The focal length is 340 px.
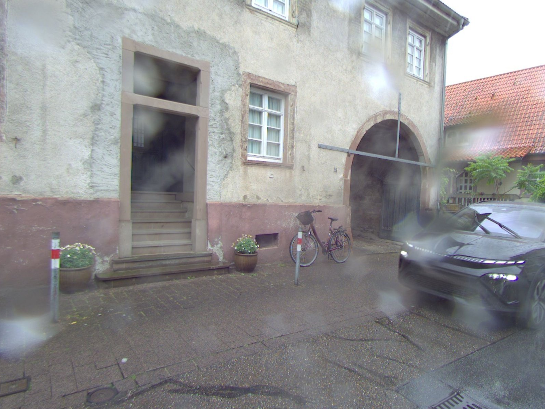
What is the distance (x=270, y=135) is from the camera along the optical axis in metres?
7.42

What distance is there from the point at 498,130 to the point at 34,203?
2215 centimetres

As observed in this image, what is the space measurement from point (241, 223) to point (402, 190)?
22.8 feet

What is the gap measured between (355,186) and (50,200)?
10536 mm

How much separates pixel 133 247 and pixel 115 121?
199 centimetres

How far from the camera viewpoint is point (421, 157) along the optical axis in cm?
1057

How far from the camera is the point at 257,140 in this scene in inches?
283

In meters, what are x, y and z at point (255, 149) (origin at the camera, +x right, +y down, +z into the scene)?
(-0.37, -1.11, 7.16)

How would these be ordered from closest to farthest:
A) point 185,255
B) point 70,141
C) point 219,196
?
point 70,141
point 185,255
point 219,196

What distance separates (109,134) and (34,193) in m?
1.29

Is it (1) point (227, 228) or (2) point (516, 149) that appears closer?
(1) point (227, 228)

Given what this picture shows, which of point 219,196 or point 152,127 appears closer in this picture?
point 219,196

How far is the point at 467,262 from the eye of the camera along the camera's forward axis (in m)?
4.76

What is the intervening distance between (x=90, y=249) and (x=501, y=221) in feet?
19.6

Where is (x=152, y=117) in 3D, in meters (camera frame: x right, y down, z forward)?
(-2.65, -1.84, 7.48)

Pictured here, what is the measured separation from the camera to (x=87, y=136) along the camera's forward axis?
5107mm

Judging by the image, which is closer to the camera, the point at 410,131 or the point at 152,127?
the point at 152,127

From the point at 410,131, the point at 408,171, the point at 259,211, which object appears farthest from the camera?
the point at 408,171

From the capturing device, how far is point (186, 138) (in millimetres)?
7676

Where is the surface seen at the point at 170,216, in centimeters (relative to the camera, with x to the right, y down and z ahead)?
(-204, 24, 675)

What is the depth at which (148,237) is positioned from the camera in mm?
6147

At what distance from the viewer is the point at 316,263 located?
7.44m

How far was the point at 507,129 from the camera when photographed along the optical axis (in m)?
18.7
